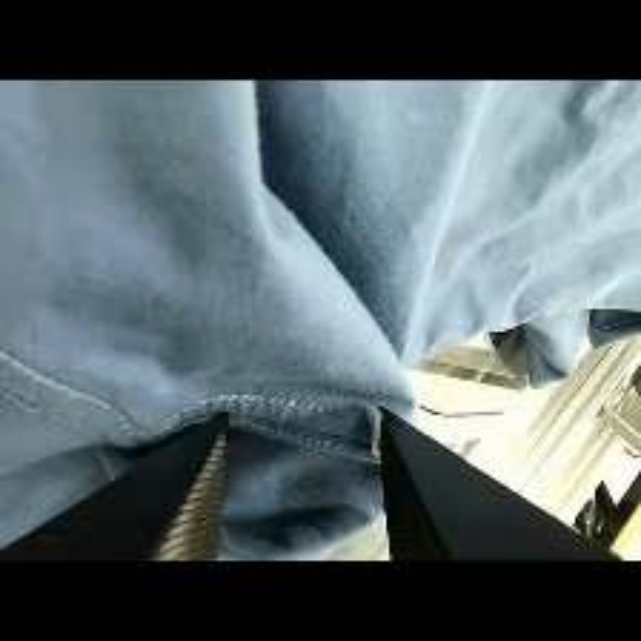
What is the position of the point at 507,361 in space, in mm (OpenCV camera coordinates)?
(126, 19, 416)

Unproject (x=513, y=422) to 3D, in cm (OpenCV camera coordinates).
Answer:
(13.9, 5.9, 44.6)

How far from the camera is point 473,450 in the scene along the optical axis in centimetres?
42.0

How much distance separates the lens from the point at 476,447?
0.421 meters

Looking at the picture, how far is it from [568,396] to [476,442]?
0.121 m

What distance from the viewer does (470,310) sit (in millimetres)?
300

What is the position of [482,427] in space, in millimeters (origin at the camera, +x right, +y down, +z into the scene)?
(112, 59, 421)

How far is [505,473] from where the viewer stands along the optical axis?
46.7 centimetres

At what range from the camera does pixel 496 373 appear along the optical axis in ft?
1.357

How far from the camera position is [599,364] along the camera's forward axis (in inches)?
20.54

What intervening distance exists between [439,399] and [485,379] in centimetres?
4.1

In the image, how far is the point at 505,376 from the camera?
42.2cm

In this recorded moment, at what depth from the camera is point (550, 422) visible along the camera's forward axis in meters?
0.494

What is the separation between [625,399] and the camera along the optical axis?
0.543 metres
